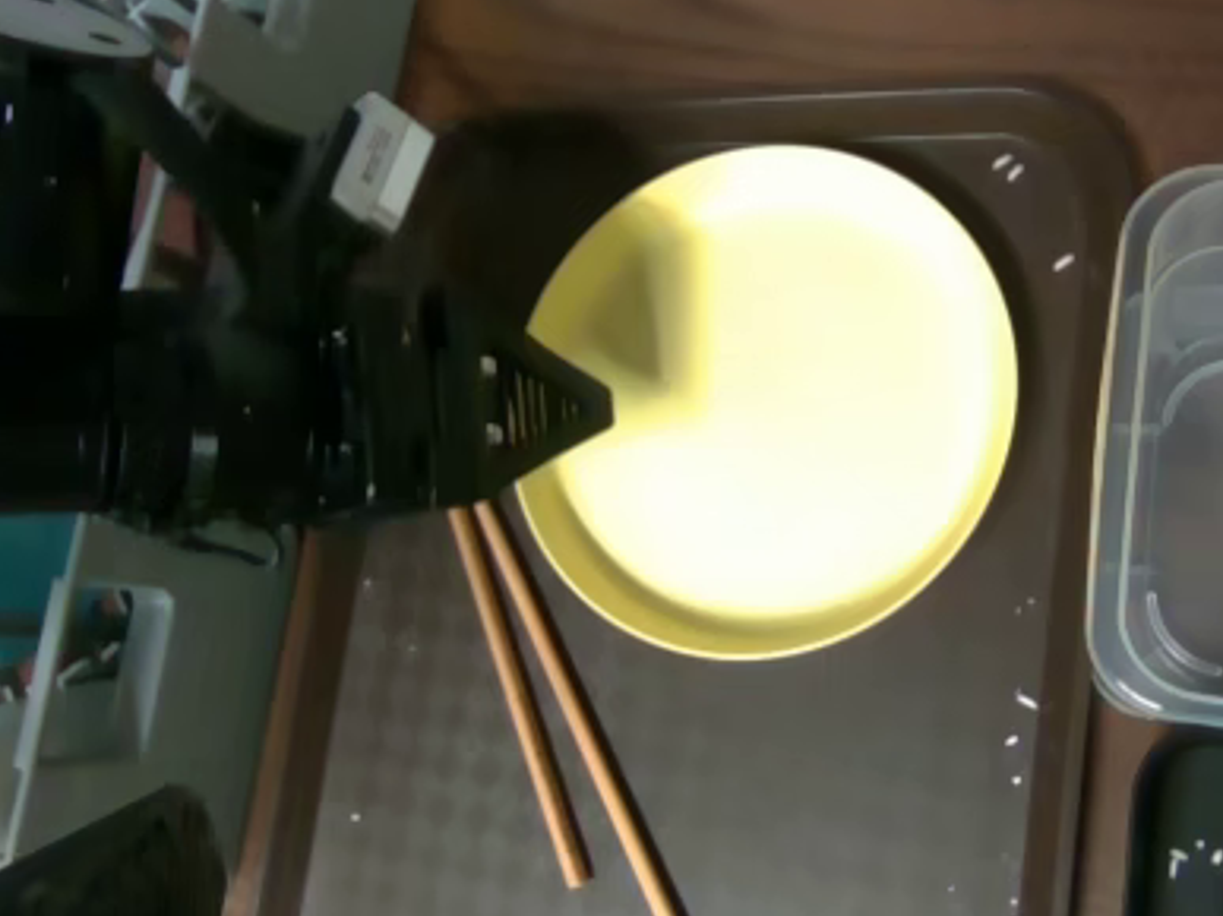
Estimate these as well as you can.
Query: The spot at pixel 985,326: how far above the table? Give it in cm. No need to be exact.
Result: roughly 0cm
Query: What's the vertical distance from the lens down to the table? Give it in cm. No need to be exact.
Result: roughly 35cm
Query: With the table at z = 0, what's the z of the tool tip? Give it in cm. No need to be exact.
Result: roughly 26cm
